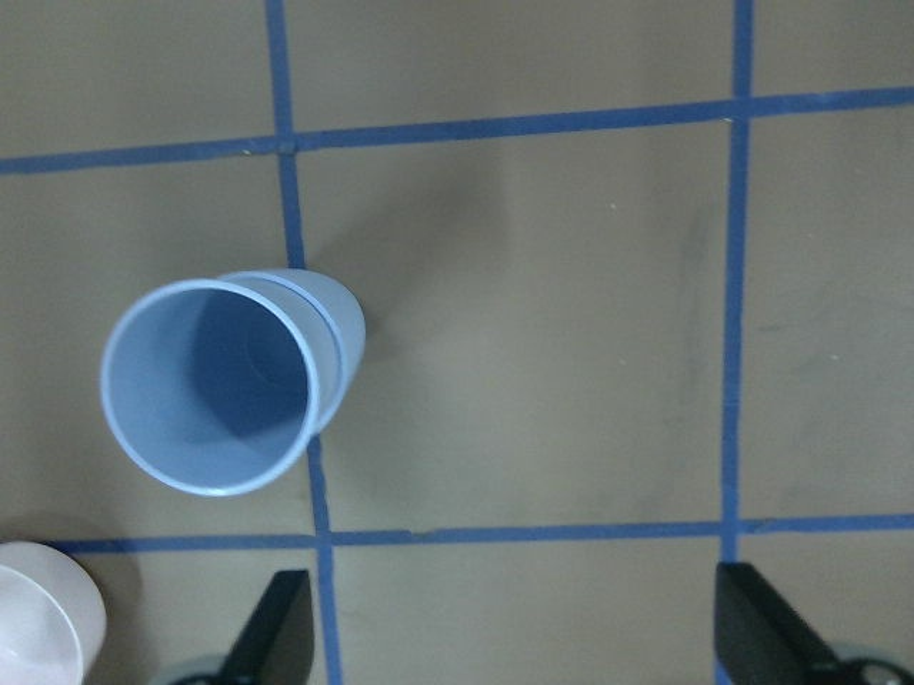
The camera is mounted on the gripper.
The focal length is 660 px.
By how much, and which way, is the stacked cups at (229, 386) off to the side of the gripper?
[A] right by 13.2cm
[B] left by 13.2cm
B

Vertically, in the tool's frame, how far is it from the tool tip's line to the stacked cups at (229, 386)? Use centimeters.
up by 1.9cm

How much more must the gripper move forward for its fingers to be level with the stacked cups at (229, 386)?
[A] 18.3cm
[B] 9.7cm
A

